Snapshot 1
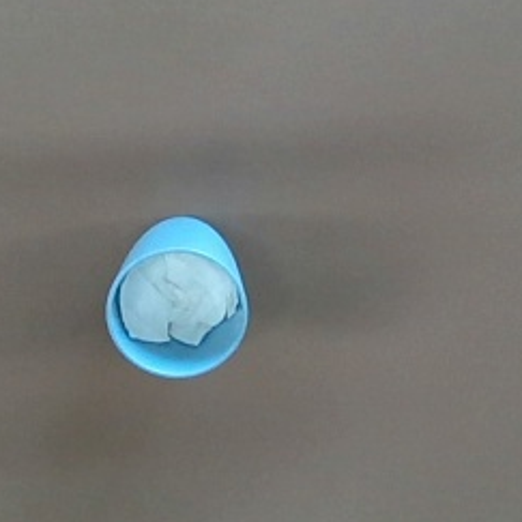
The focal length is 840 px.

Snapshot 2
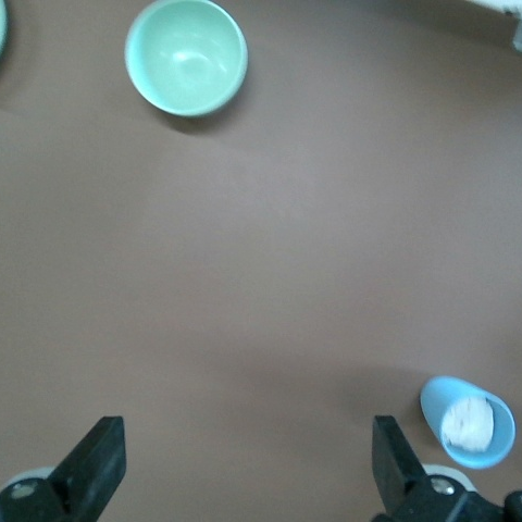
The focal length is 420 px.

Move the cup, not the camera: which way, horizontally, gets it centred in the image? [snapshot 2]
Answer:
Left.
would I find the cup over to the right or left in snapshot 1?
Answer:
Left.
